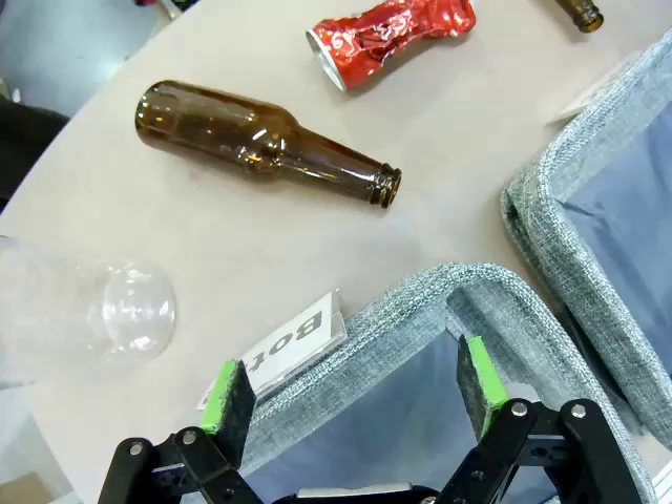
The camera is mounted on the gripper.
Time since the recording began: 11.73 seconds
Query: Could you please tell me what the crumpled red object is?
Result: A crushed drink can.
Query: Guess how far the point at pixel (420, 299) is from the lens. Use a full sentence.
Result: The depth of the point at pixel (420, 299) is 17.3cm.
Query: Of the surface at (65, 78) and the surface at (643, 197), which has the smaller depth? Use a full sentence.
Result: The surface at (65, 78) and the surface at (643, 197) differ in depth, and the closer of them is the surface at (643, 197).
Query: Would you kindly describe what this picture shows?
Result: A robot gripper is held over a pale table with brown glass bottles, a crumpled red can, a clear container and two grey fabric bins with blue-grey insides.
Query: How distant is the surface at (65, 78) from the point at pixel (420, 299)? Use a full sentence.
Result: From the point at pixel (420, 299) to the surface at (65, 78) it is 221.3cm.
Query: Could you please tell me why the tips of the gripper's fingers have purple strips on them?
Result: The strips on the gripper's fingers are actually green, not purple.
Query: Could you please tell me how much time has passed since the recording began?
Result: 11.73 seconds have passed since the recording began.
